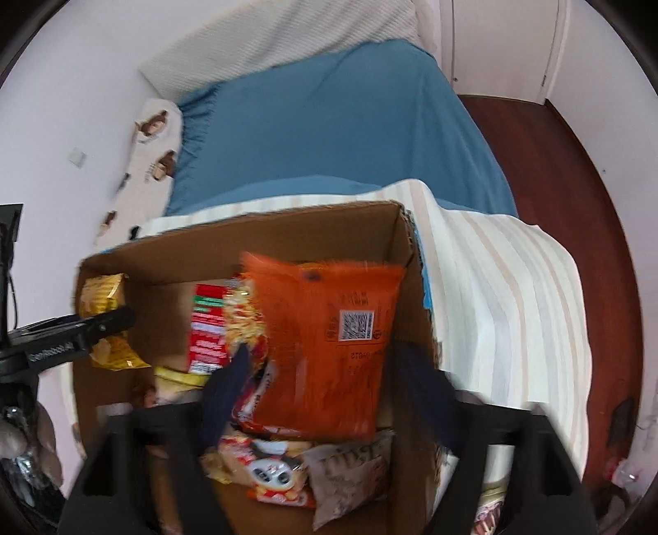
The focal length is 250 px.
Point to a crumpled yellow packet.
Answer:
[105, 296]

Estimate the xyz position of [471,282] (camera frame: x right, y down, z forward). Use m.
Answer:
(0.150, 0.003, 0.223)

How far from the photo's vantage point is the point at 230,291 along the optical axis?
226 millimetres

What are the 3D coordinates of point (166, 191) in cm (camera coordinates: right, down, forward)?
(-61.2, -34.0, 80.6)

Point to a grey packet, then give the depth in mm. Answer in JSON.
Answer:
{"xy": [350, 478], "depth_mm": 154}

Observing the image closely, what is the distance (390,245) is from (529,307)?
0.198 m

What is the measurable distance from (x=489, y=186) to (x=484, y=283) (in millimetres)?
526

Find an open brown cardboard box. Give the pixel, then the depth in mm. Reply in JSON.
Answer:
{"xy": [288, 239], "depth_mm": 174}

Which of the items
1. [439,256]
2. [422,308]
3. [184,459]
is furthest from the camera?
[439,256]

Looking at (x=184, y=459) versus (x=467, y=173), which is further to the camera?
(x=467, y=173)

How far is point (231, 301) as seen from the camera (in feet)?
0.731

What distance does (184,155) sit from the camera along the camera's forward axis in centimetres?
82.7

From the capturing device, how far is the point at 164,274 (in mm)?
231

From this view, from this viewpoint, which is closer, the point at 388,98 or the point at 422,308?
the point at 422,308

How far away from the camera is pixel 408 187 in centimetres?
26.0

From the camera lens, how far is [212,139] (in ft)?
2.672

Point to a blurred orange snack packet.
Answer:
[329, 350]

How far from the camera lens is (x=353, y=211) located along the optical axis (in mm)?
143

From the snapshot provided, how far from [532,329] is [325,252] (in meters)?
0.246

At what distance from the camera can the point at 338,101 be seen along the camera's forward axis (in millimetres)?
756

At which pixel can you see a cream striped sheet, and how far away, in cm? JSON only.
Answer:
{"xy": [514, 309], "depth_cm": 21.5}

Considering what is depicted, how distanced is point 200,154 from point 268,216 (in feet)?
2.954
